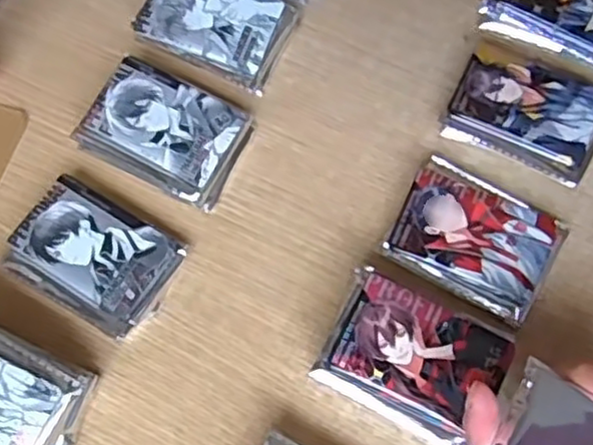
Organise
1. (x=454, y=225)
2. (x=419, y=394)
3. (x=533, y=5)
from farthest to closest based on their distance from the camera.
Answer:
(x=533, y=5) > (x=454, y=225) > (x=419, y=394)

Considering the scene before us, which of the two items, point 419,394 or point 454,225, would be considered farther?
point 454,225

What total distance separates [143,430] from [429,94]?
0.855ft

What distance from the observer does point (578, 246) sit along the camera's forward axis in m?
0.400

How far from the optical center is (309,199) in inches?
16.59

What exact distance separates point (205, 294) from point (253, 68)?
0.465 feet

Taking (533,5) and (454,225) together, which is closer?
(454,225)

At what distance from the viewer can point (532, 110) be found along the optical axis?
41.3cm

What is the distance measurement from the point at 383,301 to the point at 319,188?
0.097 m

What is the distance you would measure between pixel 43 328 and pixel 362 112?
0.742ft

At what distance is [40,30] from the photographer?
1.575 feet

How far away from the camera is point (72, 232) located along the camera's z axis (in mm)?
404

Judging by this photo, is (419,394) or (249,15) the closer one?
(419,394)

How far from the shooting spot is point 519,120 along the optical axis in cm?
41.2

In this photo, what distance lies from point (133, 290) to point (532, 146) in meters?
0.244

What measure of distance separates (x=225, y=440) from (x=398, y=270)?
0.133 m

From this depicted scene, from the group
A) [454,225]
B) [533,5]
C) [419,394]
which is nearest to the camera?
[419,394]

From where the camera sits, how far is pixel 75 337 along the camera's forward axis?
40.0cm

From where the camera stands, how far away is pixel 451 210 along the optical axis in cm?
39.1

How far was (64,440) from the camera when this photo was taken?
1.229ft

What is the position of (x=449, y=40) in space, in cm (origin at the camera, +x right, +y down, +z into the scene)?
(10.0, -11.8, 45.5)

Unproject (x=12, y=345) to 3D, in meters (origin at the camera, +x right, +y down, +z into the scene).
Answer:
(-0.142, 0.062, 0.361)

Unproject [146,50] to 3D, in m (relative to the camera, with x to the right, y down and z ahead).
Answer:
(-0.096, -0.111, 0.463)
